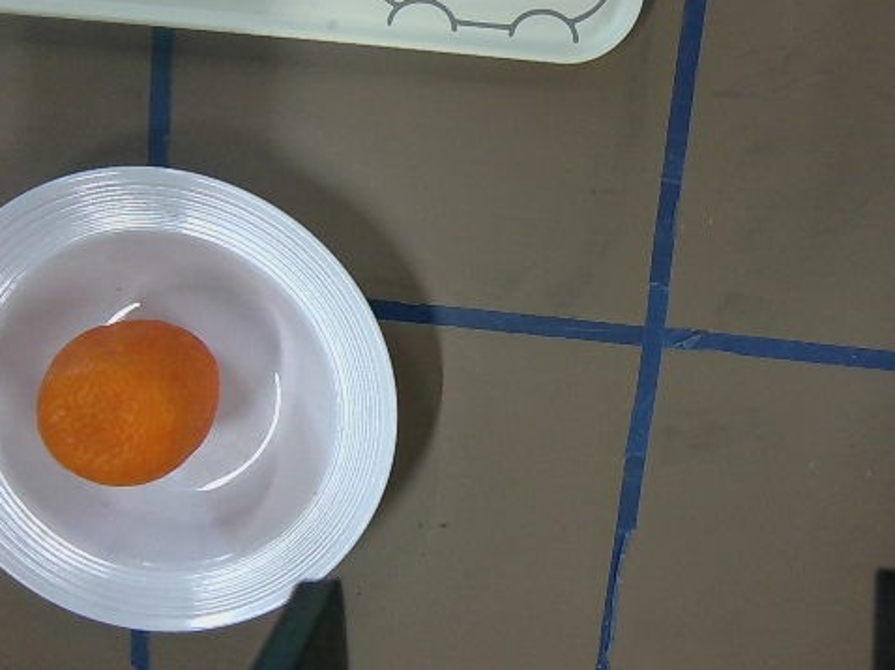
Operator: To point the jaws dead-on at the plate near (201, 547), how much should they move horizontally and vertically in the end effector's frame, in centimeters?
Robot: Left: 17.9 centimetres and down: 10.3 centimetres.
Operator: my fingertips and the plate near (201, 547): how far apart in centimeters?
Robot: 33.1 centimetres.
